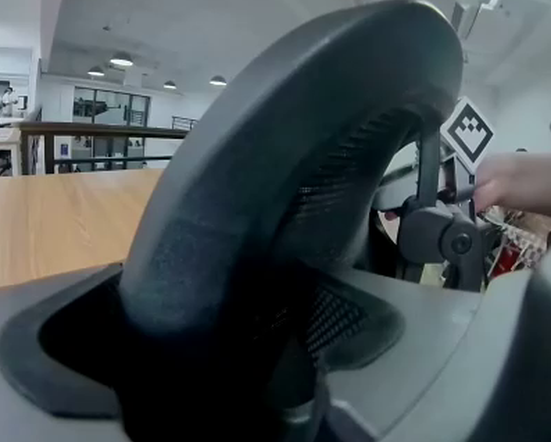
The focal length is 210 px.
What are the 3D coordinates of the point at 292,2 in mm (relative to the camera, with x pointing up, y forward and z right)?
(3725, 2558, 621)

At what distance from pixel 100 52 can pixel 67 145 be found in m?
3.85

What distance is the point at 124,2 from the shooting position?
72.13 inches

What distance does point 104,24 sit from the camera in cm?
231.6

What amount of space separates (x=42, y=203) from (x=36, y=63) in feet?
17.39

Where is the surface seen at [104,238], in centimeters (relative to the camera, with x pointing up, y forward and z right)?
(-8.2, 51.0, -50.3)

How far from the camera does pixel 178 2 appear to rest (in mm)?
2242

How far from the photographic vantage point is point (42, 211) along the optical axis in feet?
1.50

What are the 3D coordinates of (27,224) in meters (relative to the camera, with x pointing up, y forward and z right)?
(-0.073, 0.378, -0.758)

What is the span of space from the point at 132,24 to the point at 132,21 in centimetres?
15.2

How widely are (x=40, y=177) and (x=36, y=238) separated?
0.59m

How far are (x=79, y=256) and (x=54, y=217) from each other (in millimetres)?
255

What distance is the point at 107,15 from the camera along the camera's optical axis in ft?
6.80

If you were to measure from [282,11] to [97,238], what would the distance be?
4.70 meters

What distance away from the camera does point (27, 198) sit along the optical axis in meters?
0.46

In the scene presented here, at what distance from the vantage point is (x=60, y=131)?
705 millimetres

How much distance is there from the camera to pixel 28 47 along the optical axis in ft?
4.47

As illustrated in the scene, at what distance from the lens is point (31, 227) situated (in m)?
0.38
